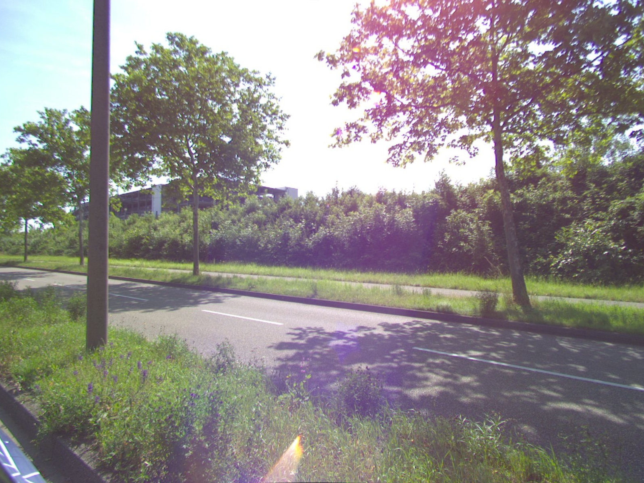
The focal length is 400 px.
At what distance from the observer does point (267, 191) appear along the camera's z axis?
42870mm

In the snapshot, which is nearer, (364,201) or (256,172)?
(256,172)

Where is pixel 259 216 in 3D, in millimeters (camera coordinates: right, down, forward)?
(-5988, -2283, 37968)

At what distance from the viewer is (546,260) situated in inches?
755

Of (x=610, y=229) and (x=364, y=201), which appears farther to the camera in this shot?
(x=364, y=201)

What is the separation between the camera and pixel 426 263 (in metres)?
23.3

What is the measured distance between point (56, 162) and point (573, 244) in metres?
30.5

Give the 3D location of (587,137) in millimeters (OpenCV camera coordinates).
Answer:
(7739, -2954, 11795)

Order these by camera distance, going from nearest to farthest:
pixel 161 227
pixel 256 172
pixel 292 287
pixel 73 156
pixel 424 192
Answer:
1. pixel 292 287
2. pixel 256 172
3. pixel 424 192
4. pixel 73 156
5. pixel 161 227

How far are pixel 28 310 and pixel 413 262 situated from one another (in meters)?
20.0

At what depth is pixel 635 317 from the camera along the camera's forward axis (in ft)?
27.1

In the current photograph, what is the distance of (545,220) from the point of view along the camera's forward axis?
70.7ft

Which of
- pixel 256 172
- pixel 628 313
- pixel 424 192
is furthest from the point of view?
pixel 424 192

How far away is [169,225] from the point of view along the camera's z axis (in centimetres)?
5151

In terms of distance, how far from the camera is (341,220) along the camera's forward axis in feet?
89.5

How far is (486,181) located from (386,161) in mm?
16368

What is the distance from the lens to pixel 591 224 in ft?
58.5

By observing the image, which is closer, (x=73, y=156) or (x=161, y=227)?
(x=73, y=156)

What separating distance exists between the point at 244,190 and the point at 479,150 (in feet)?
40.6

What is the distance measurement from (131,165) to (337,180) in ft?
74.3

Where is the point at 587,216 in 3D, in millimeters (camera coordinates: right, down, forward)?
(13869, -1273, 21168)

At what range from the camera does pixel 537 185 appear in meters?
24.7

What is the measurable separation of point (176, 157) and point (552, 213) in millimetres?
20335
